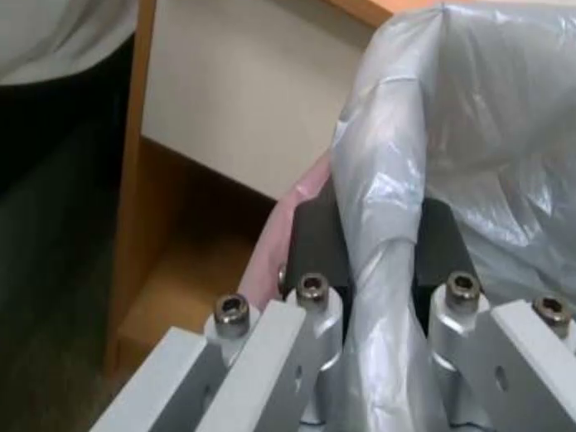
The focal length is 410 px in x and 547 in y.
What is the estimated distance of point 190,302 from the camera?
56.8cm

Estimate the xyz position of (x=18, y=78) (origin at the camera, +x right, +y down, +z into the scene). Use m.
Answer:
(-0.202, -0.079, 0.323)

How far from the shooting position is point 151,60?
1.146ft

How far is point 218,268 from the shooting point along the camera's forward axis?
2.034ft

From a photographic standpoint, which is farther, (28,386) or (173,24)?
(28,386)

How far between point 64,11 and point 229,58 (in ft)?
0.471

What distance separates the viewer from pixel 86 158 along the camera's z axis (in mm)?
622

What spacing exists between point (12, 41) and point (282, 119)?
198mm

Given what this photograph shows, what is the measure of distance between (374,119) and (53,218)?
1.898 feet

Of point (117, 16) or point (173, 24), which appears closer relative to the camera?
point (173, 24)

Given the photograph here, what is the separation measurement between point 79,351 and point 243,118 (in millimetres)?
351

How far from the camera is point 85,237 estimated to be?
64.5 cm

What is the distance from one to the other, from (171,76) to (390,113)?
0.281 m

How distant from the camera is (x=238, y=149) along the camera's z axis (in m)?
0.369

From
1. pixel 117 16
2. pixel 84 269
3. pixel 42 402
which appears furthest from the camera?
pixel 84 269

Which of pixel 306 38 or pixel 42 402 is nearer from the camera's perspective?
pixel 306 38

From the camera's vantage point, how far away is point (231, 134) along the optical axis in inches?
14.35

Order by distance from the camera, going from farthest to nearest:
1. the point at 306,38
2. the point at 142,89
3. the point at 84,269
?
the point at 84,269 > the point at 142,89 > the point at 306,38

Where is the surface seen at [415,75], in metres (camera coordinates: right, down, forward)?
(0.038, -0.031, 0.115)

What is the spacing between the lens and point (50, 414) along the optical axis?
49.6 centimetres

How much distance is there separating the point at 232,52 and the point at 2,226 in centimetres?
32.7

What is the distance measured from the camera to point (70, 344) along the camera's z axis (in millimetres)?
550

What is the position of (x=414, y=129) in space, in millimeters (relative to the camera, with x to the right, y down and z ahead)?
(36, -18, 110)
